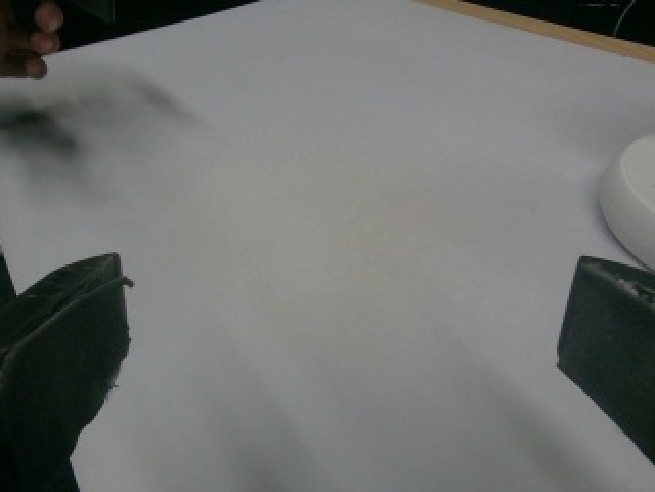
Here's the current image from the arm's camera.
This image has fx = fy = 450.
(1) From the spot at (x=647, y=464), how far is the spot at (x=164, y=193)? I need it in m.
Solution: About 0.266 m.
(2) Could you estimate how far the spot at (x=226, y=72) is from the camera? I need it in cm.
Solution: Looks like 40.9 cm.
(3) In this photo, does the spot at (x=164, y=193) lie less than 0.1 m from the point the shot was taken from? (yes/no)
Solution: no
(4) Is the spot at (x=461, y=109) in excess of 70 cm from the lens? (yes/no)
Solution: no
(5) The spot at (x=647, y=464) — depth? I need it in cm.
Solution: 16.0 cm.
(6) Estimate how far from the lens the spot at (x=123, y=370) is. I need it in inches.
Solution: Somewhere near 7.3 in.
